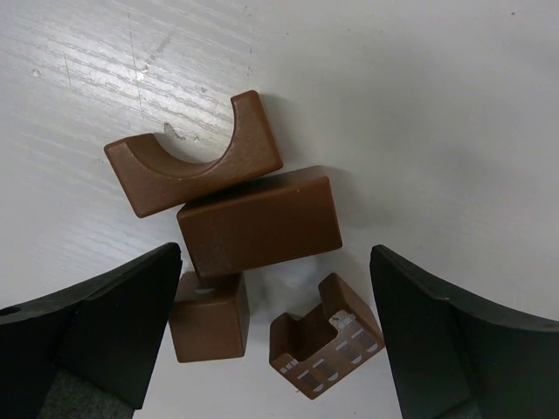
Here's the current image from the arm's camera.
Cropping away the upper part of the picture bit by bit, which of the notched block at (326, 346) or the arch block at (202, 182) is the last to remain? The notched block.
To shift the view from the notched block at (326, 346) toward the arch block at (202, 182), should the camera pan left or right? Left.
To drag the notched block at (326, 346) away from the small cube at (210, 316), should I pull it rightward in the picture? Yes.
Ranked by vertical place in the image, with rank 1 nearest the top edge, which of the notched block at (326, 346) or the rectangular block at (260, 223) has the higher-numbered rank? The notched block.
